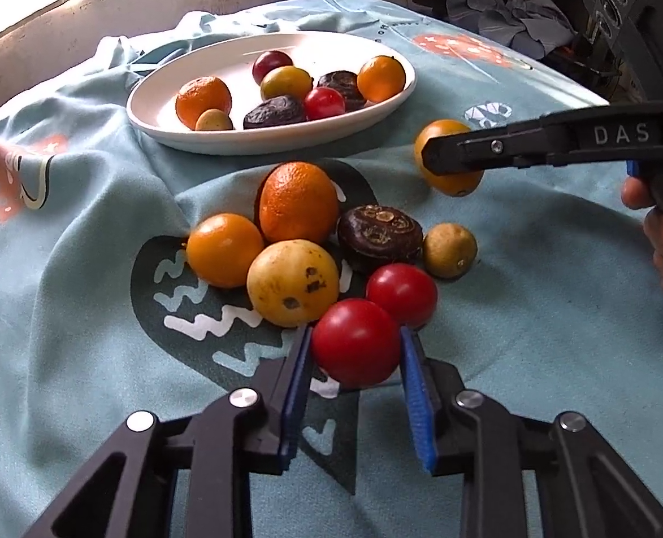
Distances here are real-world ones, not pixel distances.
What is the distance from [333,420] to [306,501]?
0.035 m

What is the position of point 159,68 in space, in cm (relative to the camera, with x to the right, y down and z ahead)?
(-18.1, -20.0, 27.9)

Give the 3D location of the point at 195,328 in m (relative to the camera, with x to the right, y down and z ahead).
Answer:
(-0.064, 0.029, 0.153)

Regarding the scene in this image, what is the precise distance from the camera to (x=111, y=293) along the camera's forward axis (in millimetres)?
159

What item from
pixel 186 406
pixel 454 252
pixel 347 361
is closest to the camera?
pixel 347 361

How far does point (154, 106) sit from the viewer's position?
10.08 inches

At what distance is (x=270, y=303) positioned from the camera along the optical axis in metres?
0.137

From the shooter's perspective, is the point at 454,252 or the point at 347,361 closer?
the point at 347,361

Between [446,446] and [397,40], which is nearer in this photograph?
[446,446]

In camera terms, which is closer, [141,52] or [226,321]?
[226,321]

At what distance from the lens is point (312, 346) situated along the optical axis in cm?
11.2

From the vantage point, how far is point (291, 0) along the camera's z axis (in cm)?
54.0

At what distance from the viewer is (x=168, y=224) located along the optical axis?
17.1 centimetres

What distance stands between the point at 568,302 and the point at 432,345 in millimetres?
83

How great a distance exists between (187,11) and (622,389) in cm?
122.8

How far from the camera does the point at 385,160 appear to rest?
0.666 feet

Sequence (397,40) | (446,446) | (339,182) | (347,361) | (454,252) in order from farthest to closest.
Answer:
(397,40) > (339,182) > (454,252) > (347,361) > (446,446)

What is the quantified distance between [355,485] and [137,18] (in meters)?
1.173

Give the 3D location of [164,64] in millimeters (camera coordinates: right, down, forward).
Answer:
(-196, -228, 313)

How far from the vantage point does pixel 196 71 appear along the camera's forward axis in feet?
1.001

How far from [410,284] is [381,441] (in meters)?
0.065

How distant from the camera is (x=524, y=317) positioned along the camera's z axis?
15.3cm

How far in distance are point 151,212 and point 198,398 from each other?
0.331 ft
